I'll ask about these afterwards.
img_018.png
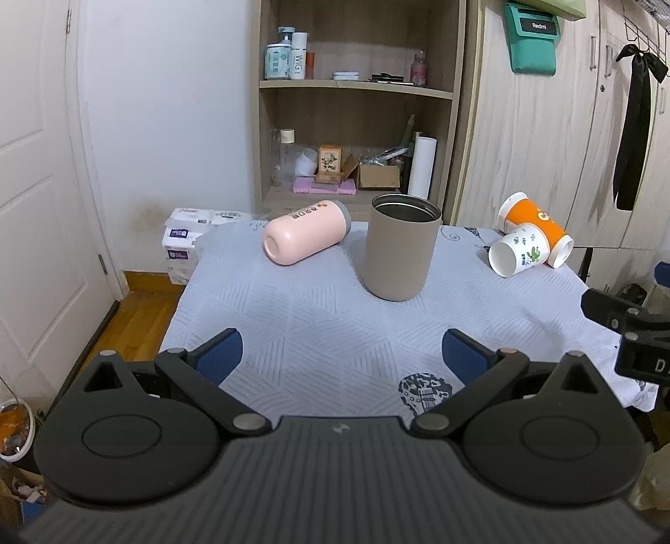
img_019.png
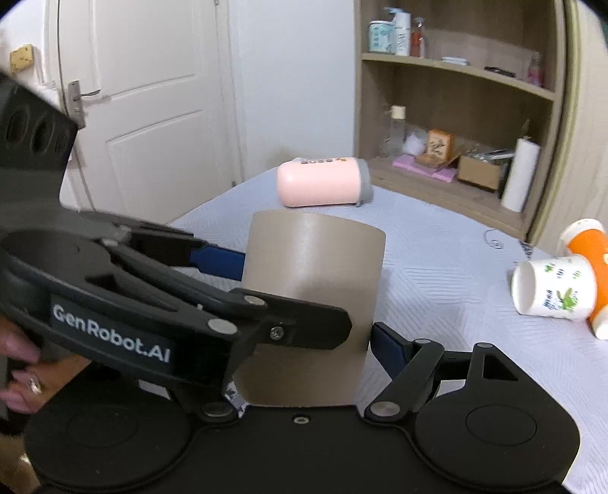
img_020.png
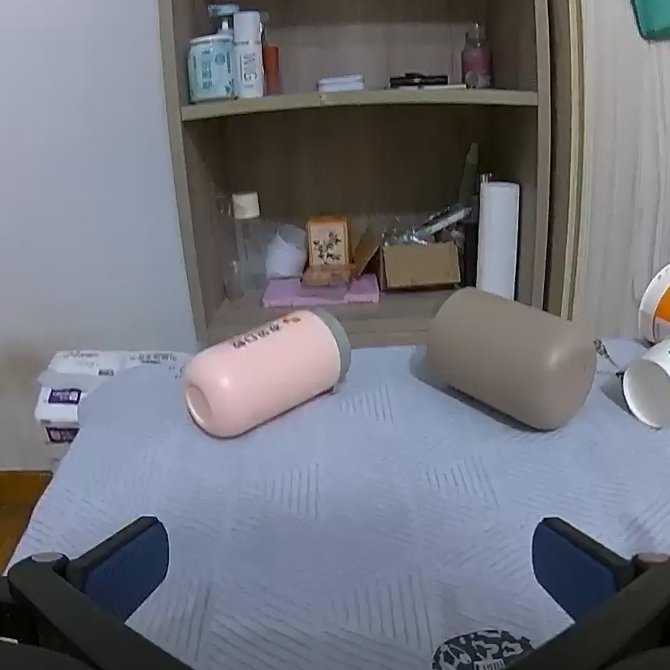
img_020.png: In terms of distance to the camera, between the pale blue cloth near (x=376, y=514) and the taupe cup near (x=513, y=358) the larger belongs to the taupe cup.
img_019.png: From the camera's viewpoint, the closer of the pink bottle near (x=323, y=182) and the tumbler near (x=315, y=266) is the tumbler.
